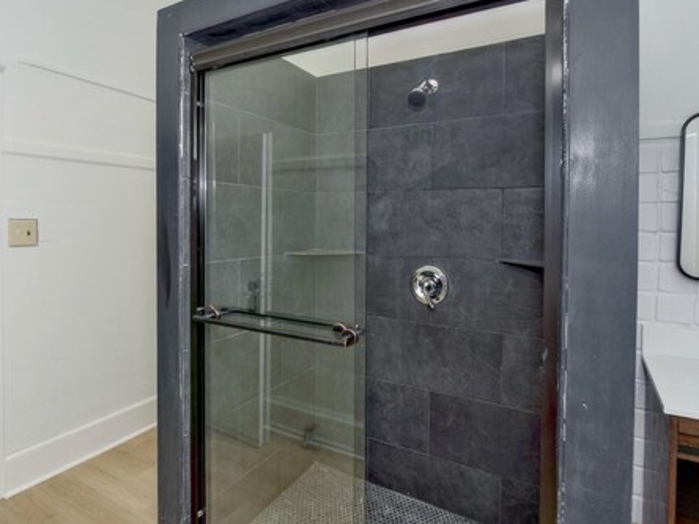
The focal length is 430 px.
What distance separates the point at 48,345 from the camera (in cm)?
212

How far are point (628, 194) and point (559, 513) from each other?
0.66 m

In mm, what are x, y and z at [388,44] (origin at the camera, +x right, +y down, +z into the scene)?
(180, -1047, 2046)

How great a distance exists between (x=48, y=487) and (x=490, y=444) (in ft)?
6.85

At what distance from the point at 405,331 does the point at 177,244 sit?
3.69ft

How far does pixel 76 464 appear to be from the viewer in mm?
2241

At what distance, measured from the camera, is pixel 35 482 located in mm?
2058

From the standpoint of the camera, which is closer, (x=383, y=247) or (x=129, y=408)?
(x=383, y=247)

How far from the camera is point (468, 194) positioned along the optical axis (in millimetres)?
1875

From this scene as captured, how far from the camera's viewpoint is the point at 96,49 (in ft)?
7.34

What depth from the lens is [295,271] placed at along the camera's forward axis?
5.24ft

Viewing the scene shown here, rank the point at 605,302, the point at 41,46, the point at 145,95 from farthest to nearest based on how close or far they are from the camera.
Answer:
1. the point at 145,95
2. the point at 41,46
3. the point at 605,302

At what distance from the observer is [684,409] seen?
1105 millimetres

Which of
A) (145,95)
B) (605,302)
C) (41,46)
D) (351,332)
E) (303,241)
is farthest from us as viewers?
(145,95)

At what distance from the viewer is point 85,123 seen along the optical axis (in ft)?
7.22

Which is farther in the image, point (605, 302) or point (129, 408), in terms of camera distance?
point (129, 408)

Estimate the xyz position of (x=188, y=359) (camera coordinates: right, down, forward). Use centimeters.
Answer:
(-55, 33, 144)

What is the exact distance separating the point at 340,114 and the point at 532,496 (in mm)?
1686

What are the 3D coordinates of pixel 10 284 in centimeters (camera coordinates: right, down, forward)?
(-161, 10, 193)

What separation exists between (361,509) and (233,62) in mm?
1582

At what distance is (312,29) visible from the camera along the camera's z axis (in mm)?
1198

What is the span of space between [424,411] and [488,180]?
107 cm
